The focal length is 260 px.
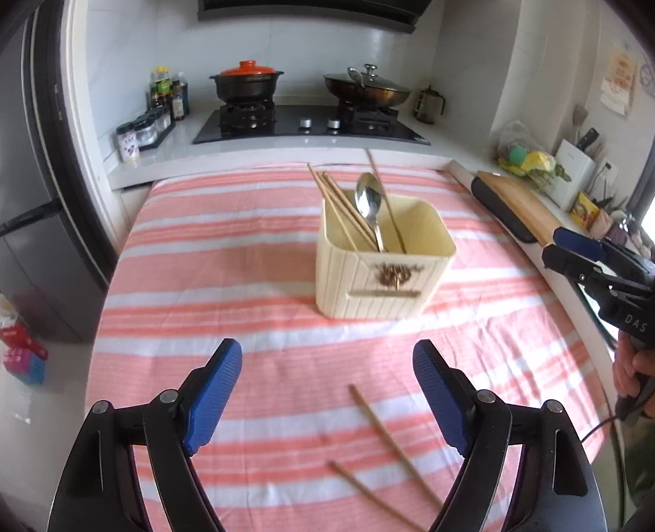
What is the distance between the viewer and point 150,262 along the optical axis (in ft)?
1.246

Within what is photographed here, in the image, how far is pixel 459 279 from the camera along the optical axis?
16.81 inches

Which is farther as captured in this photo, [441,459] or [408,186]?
[408,186]

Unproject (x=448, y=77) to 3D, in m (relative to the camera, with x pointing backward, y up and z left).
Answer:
(-0.884, 0.873, -0.556)

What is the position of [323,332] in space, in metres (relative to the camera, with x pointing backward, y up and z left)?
(-0.338, -0.087, 0.006)

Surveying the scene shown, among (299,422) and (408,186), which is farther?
(408,186)

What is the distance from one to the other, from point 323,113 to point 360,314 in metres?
0.842

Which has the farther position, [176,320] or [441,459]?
[176,320]

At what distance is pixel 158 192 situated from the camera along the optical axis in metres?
0.530

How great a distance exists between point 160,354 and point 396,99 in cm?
94.8

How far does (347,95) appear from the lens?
742 mm

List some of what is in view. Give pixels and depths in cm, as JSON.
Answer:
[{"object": "holder", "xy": [381, 264], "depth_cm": 27.8}, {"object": "table", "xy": [209, 264], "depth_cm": 39.3}]

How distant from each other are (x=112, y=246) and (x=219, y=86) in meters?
0.595

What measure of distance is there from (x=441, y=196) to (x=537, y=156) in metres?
0.453

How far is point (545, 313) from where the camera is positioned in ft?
1.291

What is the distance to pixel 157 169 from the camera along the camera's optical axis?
0.545m

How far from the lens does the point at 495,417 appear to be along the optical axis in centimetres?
6.0

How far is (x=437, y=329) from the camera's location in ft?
1.170
